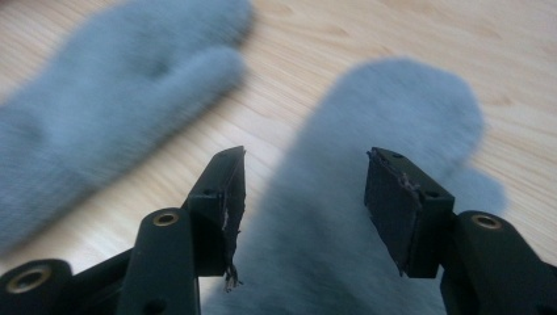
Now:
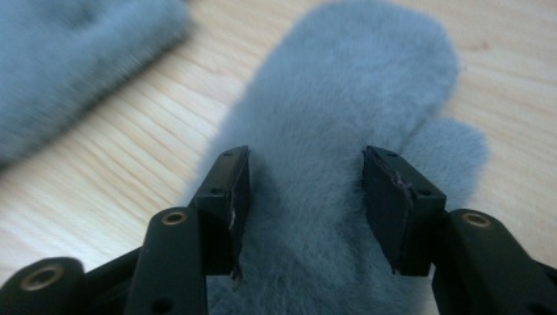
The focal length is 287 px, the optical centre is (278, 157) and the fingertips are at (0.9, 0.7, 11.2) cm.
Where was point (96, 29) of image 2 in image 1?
[171, 80]
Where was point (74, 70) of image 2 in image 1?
[152, 114]
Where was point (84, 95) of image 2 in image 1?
[160, 135]
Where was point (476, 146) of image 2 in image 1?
[497, 194]
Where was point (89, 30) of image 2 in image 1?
[166, 81]
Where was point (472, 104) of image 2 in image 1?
[495, 155]
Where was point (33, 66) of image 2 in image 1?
[123, 112]
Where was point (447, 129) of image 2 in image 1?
[471, 178]
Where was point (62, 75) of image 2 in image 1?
[143, 119]
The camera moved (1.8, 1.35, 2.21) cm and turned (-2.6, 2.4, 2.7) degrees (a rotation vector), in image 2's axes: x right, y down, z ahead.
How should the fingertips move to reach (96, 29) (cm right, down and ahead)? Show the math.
Match in image 1: (171, 80)
Lens distortion: small
Corrected for the turn = (171, 80) rotated by (2.6, -2.4, -2.7) degrees = (152, 70)
Disparity in x = 152 - 96 = 56 px
Pixels from centre = 152 - 278 = -126 px
Depth = (focal length * move right - pixels from centre * move ahead) / disparity = (287 * 1.8 - (-126) * 2.21) / 56 = (516.6 - (-278.46)) / 56 = 795.06 / 56 = 14.2 cm
Right of the camera = (x - centre x) * depth / focal length = (96 - 278) * 14.2 / 287 = -9.0 cm
Down from the camera = (y - centre y) * depth / focal length = (29 - 157) * 14.2 / 287 = -6.3 cm
From the fingertips = (right, down, depth) - fingertips = (-9.0, -6.3, 14.2) - (0.9, 0.7, 11.2) = (-9.9, -7.0, 3.0) cm
Would closing now pinch that exact spot? no
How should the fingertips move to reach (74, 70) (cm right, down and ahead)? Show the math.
Match in image 1: (152, 114)
Lens distortion: small
Corrected for the turn = (152, 114) rotated by (2.6, -2.4, -2.7) degrees = (134, 106)
Disparity in x = 134 - 74 = 60 px
Pixels from centre = 134 - 278 = -144 px
Depth = (focal length * move right - pixels from centre * move ahead) / disparity = (287 * 1.8 - (-144) * 2.21) / 60 = (516.6 - (-318.24)) / 60 = 834.84 / 60 = 13.9 cm
Right of the camera = (x - centre x) * depth / focal length = (74 - 278) * 13.9 / 287 = -9.9 cm
Down from the camera = (y - centre y) * depth / focal length = (70 - 157) * 13.9 / 287 = -4.2 cm
From the fingertips = (right, down, depth) - fingertips = (-9.9, -4.2, 13.9) - (0.9, 0.7, 11.2) = (-10.8, -4.9, 2.7) cm
Would closing now pinch that exact spot? no
